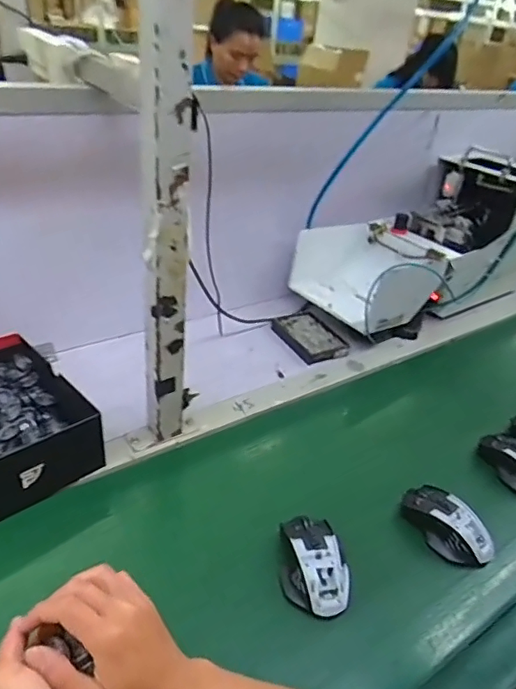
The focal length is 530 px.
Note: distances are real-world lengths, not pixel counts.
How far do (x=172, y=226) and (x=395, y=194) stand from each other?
2.407ft

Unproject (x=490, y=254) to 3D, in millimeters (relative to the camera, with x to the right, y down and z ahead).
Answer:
(450, -173, 1030)

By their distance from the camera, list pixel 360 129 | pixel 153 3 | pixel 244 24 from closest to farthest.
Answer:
pixel 153 3
pixel 360 129
pixel 244 24

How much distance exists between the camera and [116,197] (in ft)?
2.644

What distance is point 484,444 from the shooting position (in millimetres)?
767

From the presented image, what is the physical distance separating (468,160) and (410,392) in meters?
0.536

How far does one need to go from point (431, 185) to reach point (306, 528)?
0.854m

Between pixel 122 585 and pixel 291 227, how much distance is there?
0.739 m

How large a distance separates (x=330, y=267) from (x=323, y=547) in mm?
693

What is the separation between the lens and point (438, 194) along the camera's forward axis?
1178mm

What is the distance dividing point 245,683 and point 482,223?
101.8 centimetres

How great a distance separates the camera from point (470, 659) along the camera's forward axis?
503 millimetres

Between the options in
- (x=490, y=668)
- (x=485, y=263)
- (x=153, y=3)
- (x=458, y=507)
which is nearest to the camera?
(x=153, y=3)

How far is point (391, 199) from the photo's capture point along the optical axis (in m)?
1.158

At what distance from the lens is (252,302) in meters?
1.108

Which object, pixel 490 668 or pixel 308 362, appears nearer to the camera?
pixel 490 668

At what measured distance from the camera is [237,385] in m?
0.864

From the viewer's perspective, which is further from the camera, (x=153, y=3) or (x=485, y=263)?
(x=485, y=263)

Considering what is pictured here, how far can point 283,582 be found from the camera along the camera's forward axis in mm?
557

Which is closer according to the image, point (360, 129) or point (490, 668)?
point (490, 668)

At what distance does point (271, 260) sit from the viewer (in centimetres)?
105.6

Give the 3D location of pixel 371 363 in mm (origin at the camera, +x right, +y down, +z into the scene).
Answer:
(199, 34, 930)

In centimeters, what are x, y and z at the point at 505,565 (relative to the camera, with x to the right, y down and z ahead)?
(29.4, 26.3, 62.2)
